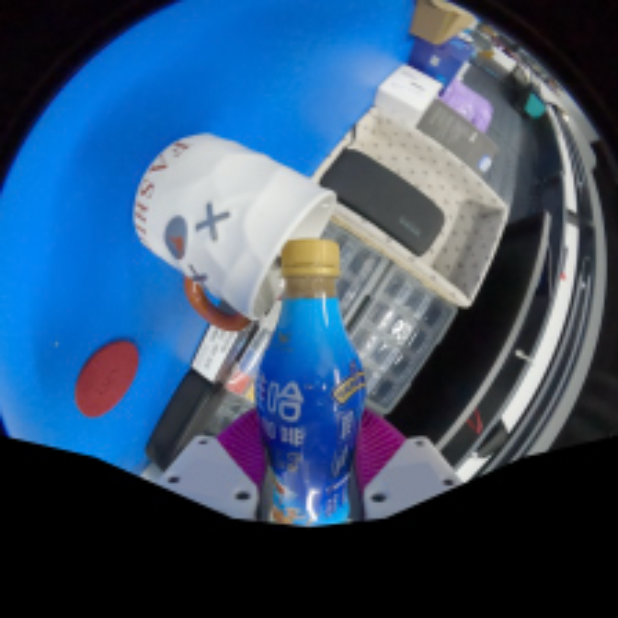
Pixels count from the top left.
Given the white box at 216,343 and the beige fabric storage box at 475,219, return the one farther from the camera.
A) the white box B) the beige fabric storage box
B
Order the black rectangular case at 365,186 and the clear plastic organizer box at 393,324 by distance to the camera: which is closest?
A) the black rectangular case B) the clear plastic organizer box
A
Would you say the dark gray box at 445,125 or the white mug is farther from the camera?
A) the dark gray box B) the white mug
A
